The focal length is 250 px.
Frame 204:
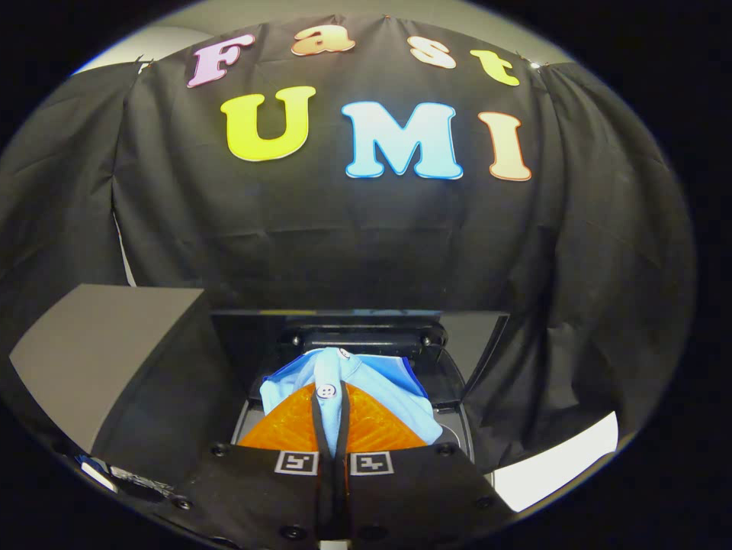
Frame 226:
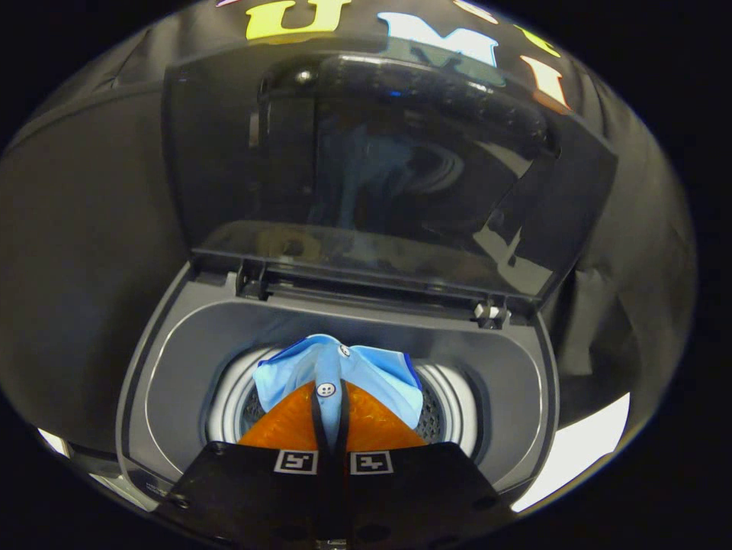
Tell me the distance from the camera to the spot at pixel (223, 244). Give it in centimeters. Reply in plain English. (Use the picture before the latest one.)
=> Seen from the camera, the spot at pixel (223, 244) lies at a depth of 70 centimeters.
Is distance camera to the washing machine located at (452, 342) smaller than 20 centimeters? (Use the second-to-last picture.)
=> no
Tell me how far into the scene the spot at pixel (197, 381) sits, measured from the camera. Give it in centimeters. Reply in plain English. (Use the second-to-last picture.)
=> The spot at pixel (197, 381) lies at roughly 21 centimeters from the camera.
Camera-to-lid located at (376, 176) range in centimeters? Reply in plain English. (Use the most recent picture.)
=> In camera coordinates, the lid located at (376, 176) has a depth of 16 centimeters.
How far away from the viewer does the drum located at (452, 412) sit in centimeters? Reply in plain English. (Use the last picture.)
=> Looking through the camera, the drum located at (452, 412) is about 20 centimeters away.
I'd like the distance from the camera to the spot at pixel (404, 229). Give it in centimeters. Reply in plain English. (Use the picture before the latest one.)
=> The z-distance from the camera to the spot at pixel (404, 229) is 71 centimeters.
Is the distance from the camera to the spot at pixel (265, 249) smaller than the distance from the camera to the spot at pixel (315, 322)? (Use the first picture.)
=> no
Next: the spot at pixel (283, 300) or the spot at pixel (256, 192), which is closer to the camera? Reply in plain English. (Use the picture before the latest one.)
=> Of the two, the spot at pixel (283, 300) and the spot at pixel (256, 192), the one nearest the camera is the spot at pixel (256, 192).
